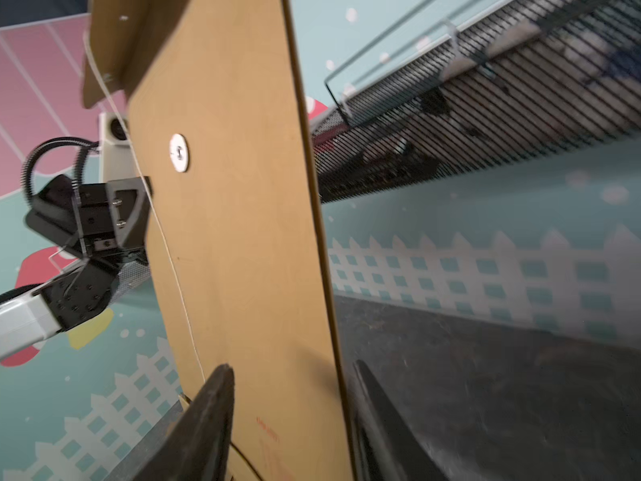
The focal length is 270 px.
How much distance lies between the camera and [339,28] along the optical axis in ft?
1.411

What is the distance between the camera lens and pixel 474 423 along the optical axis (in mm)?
403

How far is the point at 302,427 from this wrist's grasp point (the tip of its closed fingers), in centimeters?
6.5

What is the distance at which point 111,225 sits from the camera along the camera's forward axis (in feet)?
0.858

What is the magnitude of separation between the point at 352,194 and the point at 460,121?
0.492 ft

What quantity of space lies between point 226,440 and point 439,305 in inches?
23.89

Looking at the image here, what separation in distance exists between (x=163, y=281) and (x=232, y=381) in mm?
235

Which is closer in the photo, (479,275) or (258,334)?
(258,334)

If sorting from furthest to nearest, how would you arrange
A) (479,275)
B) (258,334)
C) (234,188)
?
(479,275), (258,334), (234,188)

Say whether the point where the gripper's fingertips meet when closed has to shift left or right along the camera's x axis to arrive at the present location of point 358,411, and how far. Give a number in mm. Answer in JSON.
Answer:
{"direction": "right", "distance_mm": 22}

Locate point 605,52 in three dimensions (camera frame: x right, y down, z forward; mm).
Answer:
(169, -105, 179)

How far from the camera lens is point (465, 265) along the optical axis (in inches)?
20.78

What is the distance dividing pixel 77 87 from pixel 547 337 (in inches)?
43.33

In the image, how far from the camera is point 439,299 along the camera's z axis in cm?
61.0

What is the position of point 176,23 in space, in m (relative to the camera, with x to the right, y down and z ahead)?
(-0.078, -0.109, 0.134)

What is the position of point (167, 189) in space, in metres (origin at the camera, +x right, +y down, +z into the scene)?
(-0.126, -0.039, 0.206)

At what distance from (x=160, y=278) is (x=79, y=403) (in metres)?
0.613

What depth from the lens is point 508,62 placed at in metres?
0.201

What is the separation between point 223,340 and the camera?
19.4cm

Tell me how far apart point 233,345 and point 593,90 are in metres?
0.284

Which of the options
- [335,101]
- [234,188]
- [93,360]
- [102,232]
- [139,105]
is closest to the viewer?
[234,188]

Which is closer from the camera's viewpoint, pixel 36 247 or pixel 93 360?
pixel 36 247

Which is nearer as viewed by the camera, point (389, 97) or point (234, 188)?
point (234, 188)

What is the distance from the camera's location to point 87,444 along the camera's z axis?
611 mm

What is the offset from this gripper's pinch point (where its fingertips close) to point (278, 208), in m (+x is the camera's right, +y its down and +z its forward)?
(-0.007, -0.060, 0.011)

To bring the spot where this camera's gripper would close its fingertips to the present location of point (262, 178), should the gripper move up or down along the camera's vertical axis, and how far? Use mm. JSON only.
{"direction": "up", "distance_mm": 72}

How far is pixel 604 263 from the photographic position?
1.316 feet
